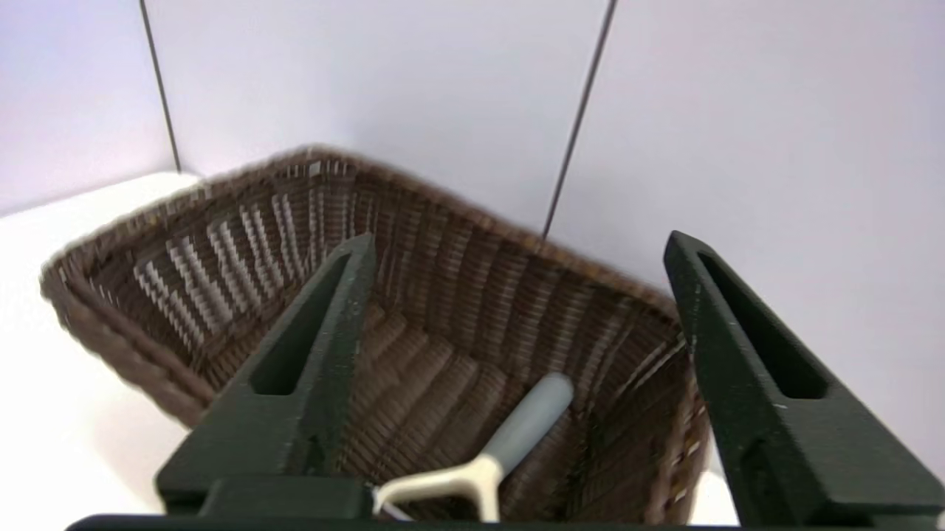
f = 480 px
please estimate depth for the grey handle
Report lengths in inches. Return JSON.
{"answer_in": 12.8}
Say how far the grey handle at (546, 400) is from the brown basket at (497, 312). Report lengths in inches. Return JSON.
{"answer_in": 2.7}
open gripper how much for the grey handle (inches)? Return JSON.
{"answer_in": 1.0}
